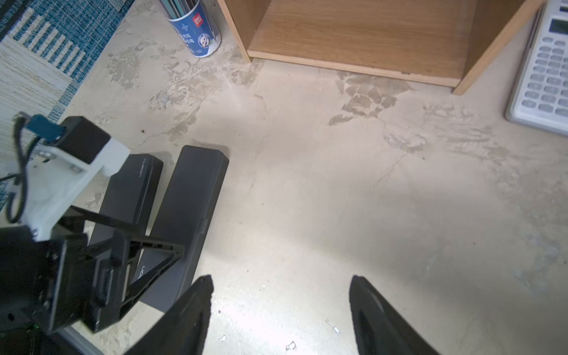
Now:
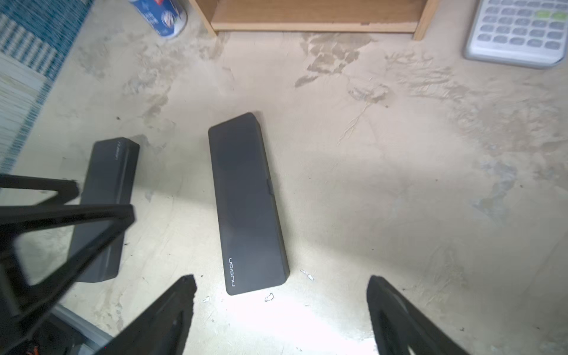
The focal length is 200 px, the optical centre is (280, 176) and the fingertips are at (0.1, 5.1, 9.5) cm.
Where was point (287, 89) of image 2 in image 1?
[320, 126]
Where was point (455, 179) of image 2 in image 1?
[494, 245]
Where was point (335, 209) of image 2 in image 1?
[366, 260]
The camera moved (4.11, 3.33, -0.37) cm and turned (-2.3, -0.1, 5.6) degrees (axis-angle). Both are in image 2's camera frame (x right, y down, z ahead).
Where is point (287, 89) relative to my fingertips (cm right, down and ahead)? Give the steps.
Match in image 1: (320, 126)
Lens distortion: small
Without the rotation = (320, 126) rotated by (2.3, 0.1, -5.6) degrees = (315, 114)
Parallax in x = 315 − 287 = 28 px
Pixels from centre = 315 − 280 = 35 px
Depth = (focal length × move right − pixels from centre × move ahead) ÷ parallax = (200 × 4.11 − 35 × (-0.37)) ÷ 28 = (822 − (-12.95)) ÷ 28 = 834.95 ÷ 28 = 29.8 cm
Right of the camera ≈ 1.0 cm
Down from the camera ≈ -12.1 cm
From the fingertips = (right, down, depth) − fingertips = (1.0, -12.1, 29.8) − (0.1, 5.1, 9.5) = (0.9, -17.2, 20.3) cm
Between the fingers? no
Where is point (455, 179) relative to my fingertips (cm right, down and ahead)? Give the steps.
Match in image 1: (494, 245)
Lens distortion: small
Without the rotation = (494, 245) rotated by (2.3, 0.1, -5.6) degrees = (498, 215)
Parallax in x = 498 − 455 = 43 px
Pixels from centre = 498 − 280 = 218 px
Depth = (focal length × move right − pixels from centre × move ahead) ÷ parallax = (200 × 4.11 − 218 × (-0.37)) ÷ 43 = (822 − (-80.66)) ÷ 43 = 902.66 ÷ 43 = 21.0 cm
Right of the camera = (x − centre x) × depth ÷ focal length = (455 − 280) × 21.0 ÷ 200 = 18.4 cm
Down from the camera = (y − centre y) × depth ÷ focal length = (179 − 176) × 21.0 ÷ 200 = 0.3 cm
From the fingertips = (right, down, depth) − fingertips = (18.4, 0.3, 21.0) − (0.1, 5.1, 9.5) = (18.3, -4.8, 11.5) cm
Between the fingers? no
